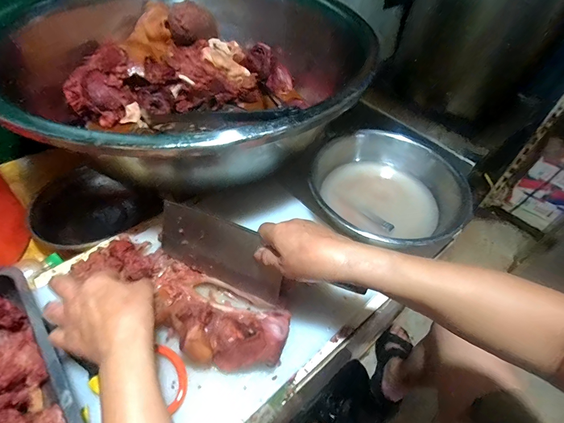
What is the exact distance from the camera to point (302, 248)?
1.105ft

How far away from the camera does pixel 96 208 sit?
68.3 cm

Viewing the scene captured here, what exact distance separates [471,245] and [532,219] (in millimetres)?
344

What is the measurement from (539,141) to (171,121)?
1.649 meters

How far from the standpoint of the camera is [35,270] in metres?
0.545

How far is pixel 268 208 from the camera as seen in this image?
62.3 centimetres

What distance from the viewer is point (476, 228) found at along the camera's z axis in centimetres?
162.1

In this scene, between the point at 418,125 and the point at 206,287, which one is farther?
the point at 418,125

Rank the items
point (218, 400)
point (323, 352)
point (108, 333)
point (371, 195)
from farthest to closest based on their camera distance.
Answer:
point (371, 195)
point (323, 352)
point (218, 400)
point (108, 333)

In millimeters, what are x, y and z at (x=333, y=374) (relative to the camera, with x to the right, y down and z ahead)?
(127, 401, 783)

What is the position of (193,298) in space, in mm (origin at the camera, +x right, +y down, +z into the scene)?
(-124, 122, 446)

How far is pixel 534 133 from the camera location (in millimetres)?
1448

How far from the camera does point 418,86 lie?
1.413 m

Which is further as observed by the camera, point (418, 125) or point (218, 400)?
point (418, 125)

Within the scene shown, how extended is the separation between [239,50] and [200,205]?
0.462 m

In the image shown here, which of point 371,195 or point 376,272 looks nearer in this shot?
point 376,272

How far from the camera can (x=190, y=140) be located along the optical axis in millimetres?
368

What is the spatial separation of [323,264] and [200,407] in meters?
0.231

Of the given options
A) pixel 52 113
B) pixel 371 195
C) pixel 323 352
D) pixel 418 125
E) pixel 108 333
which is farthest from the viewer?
pixel 418 125

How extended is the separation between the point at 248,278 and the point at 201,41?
1.910ft

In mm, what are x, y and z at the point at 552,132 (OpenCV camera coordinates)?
(1202, -353, 1414)

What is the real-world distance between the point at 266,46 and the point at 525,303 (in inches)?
30.50

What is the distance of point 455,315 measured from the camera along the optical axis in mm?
310
